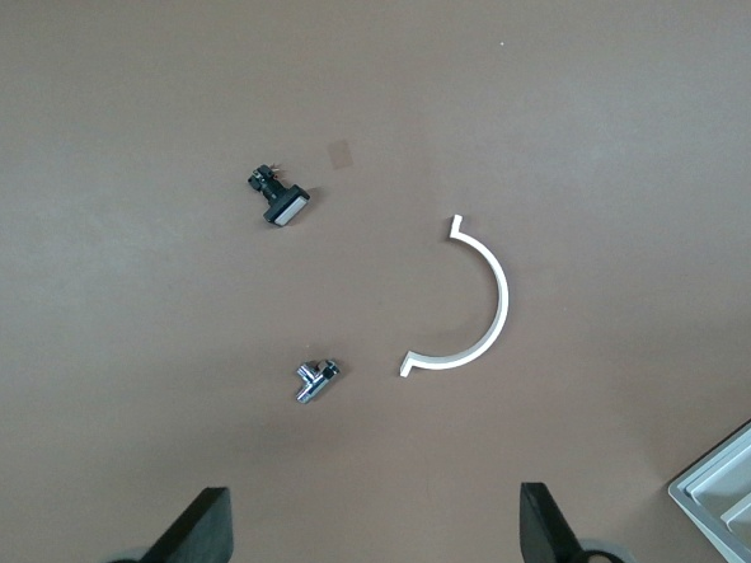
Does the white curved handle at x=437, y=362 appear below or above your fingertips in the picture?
The white curved handle at x=437, y=362 appears above the fingertips in the picture.
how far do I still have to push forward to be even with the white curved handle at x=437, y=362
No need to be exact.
41 cm along the approach axis.
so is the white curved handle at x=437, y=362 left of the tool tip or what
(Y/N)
N
